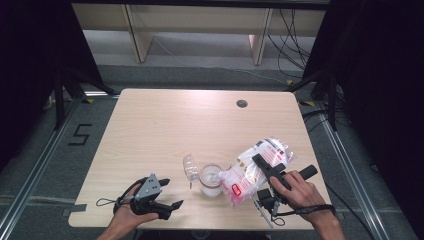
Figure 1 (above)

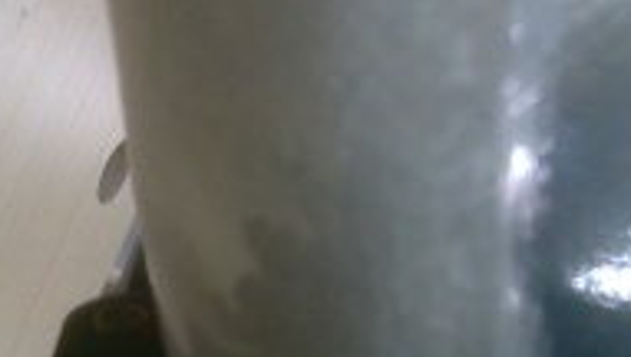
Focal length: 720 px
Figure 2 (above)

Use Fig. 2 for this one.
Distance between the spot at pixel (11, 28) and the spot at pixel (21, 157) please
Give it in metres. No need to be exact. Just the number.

0.08

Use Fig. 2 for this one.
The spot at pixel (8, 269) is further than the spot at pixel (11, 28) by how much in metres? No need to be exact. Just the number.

0.10

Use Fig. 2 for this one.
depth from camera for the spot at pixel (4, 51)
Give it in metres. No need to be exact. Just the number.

0.31

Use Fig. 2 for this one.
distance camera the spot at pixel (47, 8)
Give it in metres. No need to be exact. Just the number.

0.34

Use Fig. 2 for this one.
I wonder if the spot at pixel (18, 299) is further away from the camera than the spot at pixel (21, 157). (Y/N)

Y

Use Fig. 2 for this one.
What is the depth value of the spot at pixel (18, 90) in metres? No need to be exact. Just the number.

0.34

